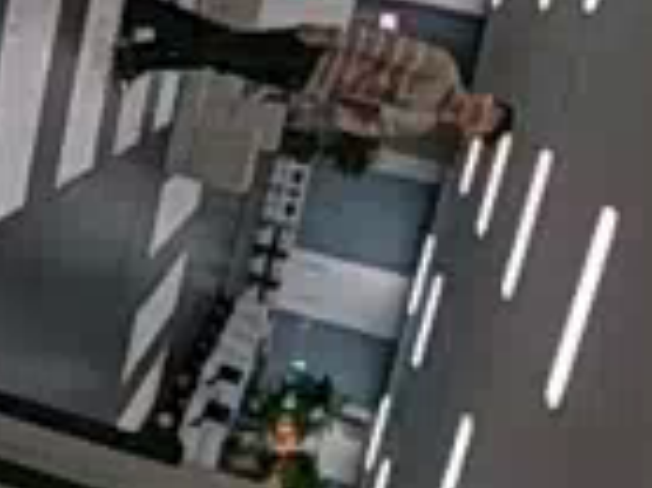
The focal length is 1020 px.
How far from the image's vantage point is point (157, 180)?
6511 mm

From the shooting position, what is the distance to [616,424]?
557.8 centimetres

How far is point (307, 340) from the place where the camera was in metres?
12.993

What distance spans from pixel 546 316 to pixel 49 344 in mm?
3908

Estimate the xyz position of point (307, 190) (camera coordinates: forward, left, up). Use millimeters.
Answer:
(13262, 281, 690)

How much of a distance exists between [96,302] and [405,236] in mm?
7882

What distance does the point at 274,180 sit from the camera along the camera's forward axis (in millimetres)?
13370

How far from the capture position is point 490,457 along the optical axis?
806.7 centimetres

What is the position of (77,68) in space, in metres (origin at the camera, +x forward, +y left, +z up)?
(3.999, 0.993, 0.710)

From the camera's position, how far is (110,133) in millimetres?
4868

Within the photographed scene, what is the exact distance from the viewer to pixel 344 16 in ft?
29.317

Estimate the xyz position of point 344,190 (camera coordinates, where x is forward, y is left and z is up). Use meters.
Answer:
(13.210, -0.179, 0.685)

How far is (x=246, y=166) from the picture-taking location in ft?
22.777

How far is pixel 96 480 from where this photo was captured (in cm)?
314.0
